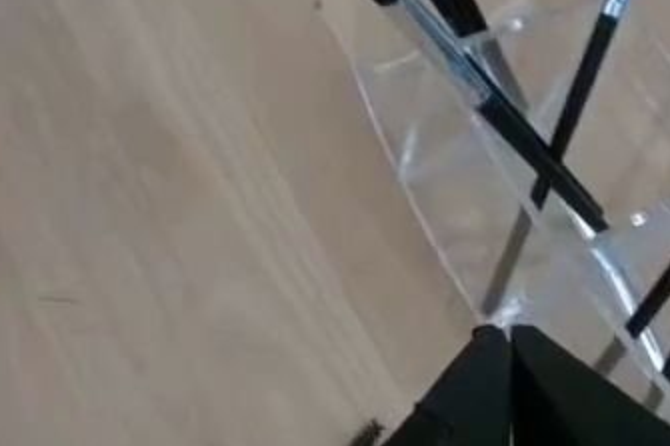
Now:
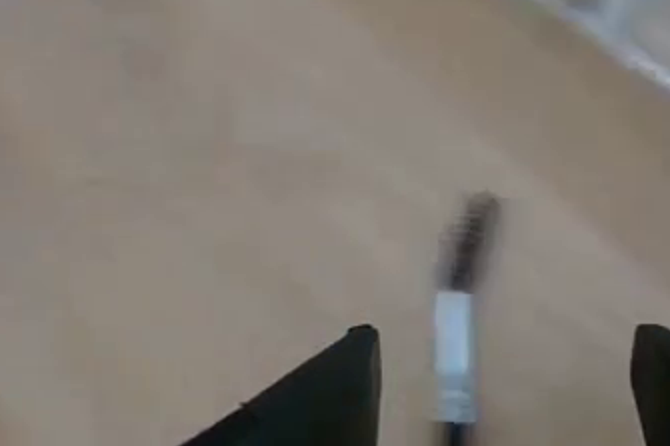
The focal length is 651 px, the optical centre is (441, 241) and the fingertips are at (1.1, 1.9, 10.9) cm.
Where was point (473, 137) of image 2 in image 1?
[382, 374]
